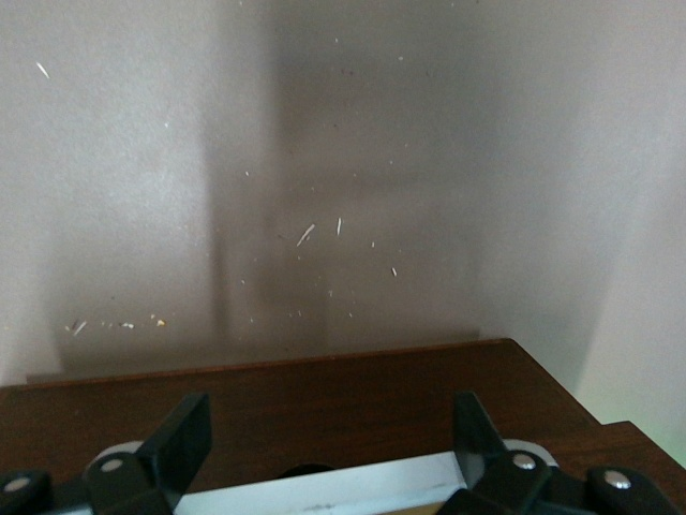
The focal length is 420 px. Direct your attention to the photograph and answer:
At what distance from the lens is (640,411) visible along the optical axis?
38.9cm

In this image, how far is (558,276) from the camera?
0.31 meters

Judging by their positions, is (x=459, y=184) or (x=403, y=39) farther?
(x=459, y=184)

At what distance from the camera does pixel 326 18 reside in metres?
0.21

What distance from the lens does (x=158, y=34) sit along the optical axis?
19.7 centimetres

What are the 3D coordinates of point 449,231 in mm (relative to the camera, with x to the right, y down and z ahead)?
(68, -20, 273)

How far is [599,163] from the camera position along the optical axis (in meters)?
0.28

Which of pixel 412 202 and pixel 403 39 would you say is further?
pixel 412 202

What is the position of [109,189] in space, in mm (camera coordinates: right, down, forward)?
(-125, -38, 218)

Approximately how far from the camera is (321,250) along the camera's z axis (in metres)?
0.26

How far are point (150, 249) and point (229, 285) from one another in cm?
4.9

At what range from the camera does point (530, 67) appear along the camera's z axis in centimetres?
24.3

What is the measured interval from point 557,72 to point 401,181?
0.375 ft

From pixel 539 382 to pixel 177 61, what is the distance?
0.28 m

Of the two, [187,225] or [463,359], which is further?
[463,359]

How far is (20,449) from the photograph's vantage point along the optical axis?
20.7 cm

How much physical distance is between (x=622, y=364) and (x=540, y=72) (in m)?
0.26
